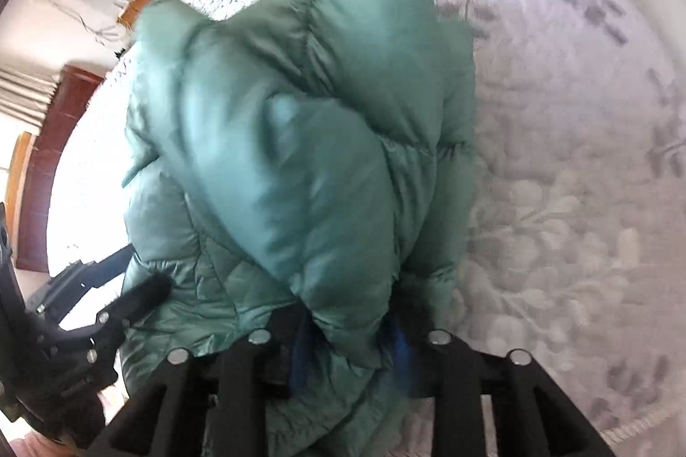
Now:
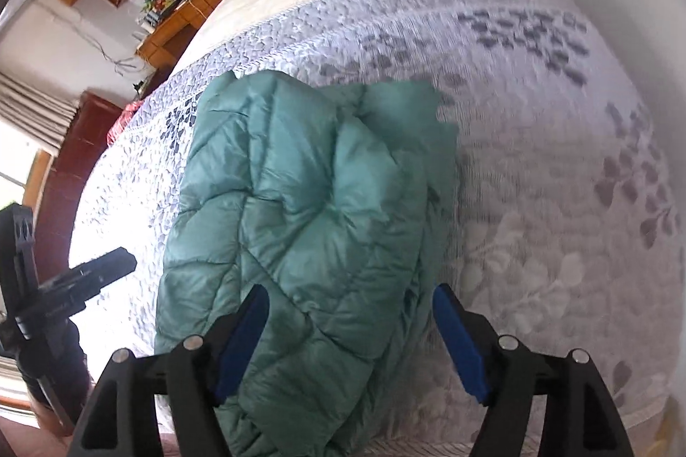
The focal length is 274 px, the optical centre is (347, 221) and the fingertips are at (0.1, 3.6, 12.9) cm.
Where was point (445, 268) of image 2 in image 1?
[492, 240]
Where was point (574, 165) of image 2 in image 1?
[626, 126]
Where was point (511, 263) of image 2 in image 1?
[568, 237]
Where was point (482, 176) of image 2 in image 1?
[530, 126]
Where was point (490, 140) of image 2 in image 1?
[536, 86]
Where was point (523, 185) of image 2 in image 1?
[577, 141]
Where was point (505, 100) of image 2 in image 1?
[548, 43]
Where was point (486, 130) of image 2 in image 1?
[530, 74]
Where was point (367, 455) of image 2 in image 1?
out of view
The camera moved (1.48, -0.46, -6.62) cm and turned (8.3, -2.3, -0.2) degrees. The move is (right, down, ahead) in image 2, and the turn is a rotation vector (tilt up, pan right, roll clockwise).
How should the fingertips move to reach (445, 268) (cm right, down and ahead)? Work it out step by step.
In image 1: (492, 240)
Lens distortion: too large to triangulate
Depth: about 21.0 cm
Right of the camera: about 8.0 cm
Down from the camera: about 3.8 cm
Offset = (right, down, depth) - fingertips = (8.0, 3.8, 21.0) - (0.1, 3.6, 12.9) = (7.9, 0.2, 8.1) cm
Would the fingertips close on that exact spot? no
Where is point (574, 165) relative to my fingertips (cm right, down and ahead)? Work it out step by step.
In image 1: (626, 126)
Lens distortion: too large to triangulate
Depth: about 18.5 cm
Right of the camera: about 21.1 cm
Down from the camera: about -5.3 cm
Offset = (right, down, depth) - fingertips = (21.1, -5.3, 18.5) - (0.1, 3.6, 12.9) = (21.0, -8.9, 5.6) cm
Would the fingertips close on that exact spot? no
